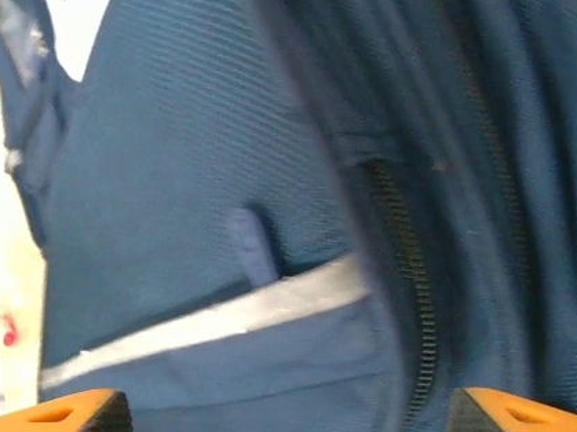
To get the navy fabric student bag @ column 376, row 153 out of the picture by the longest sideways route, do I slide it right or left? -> left
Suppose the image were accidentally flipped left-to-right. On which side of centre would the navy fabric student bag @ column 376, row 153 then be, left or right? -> left
